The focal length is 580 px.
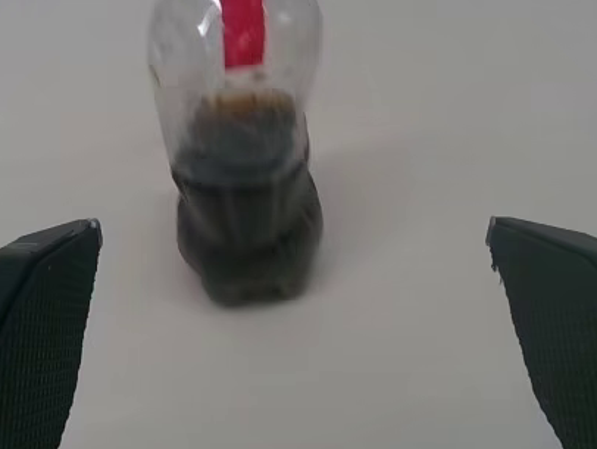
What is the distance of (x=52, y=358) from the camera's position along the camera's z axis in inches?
3.01

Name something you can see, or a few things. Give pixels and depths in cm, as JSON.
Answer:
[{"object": "drink", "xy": [244, 206], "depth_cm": 20.4}]

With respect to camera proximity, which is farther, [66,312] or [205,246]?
[205,246]

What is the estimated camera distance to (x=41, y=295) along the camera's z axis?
74 millimetres

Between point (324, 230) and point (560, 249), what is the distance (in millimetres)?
178

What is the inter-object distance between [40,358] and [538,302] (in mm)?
71

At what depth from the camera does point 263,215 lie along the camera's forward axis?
0.21 meters

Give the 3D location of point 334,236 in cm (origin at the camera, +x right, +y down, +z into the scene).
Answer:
(1.5, 0.5, 25.9)

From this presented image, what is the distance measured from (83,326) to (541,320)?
70mm

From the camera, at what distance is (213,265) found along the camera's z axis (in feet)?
0.72

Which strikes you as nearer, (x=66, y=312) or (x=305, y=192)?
(x=66, y=312)

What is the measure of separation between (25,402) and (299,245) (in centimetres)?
16.1

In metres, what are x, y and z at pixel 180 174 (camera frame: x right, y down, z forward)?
(-0.043, -0.018, 0.206)

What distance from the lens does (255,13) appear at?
7.23 inches

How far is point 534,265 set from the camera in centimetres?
9.2

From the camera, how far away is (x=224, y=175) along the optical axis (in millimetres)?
198

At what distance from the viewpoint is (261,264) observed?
0.22 meters
